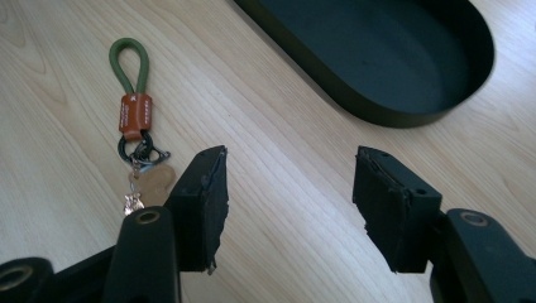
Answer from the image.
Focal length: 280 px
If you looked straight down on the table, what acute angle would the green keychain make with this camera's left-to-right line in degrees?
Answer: Approximately 75 degrees.
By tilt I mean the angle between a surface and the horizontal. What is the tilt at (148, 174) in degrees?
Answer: Approximately 5 degrees.
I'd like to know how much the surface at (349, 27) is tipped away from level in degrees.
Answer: Approximately 1 degree.
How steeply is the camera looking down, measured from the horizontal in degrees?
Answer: Approximately 71 degrees.
